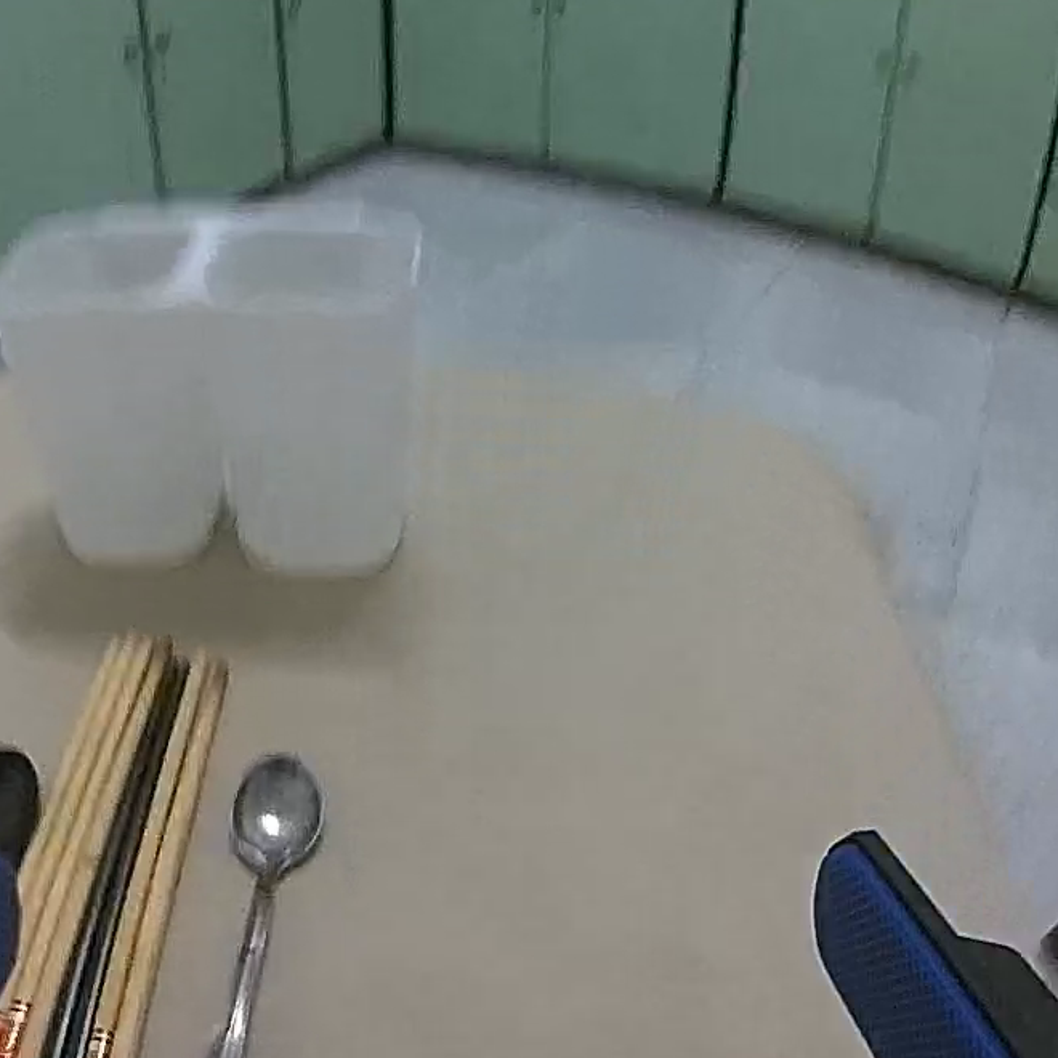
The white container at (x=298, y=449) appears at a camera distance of 13 inches.
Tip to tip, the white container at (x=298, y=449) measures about 5 inches.
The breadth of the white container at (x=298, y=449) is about 3 inches.
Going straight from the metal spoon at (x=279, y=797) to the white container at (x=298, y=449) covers 5 inches.
